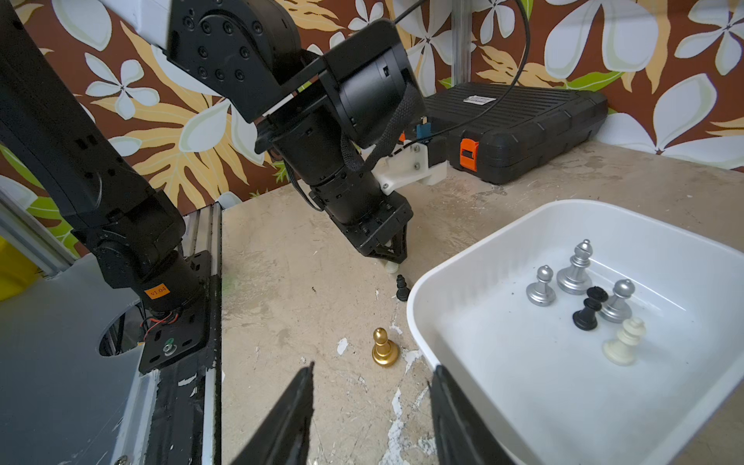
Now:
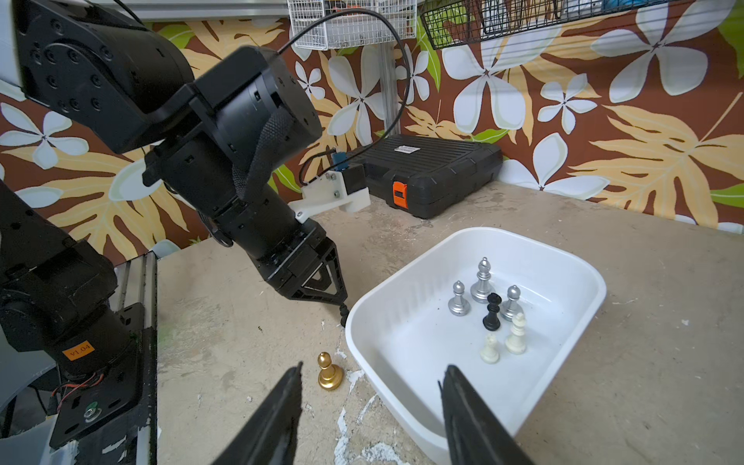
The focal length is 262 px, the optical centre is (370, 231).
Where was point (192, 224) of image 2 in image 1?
[252, 178]
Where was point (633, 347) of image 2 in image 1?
out of view
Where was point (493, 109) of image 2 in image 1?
[605, 44]
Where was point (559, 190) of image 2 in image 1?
[688, 154]
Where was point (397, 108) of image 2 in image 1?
[470, 50]
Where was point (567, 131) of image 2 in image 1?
[723, 71]
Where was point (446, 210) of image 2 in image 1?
[525, 176]
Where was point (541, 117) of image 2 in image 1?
[680, 52]
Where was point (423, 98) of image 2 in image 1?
[505, 34]
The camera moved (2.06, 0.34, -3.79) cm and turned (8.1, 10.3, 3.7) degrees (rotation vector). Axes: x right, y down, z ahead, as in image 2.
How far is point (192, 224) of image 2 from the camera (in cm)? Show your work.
Same point in image 1: (252, 178)
Lens distortion: small
Without the rotation = (252, 178) rotated by (-8.1, -10.3, -3.7) degrees = (190, 222)
Parallax in x = 190 − 192 = -2 px, too small to triangulate
Depth by eye ≈ 62.5 cm
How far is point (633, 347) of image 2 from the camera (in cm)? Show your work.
Same point in image 1: out of view, so can't triangulate
Depth by eye ≈ 26.0 cm
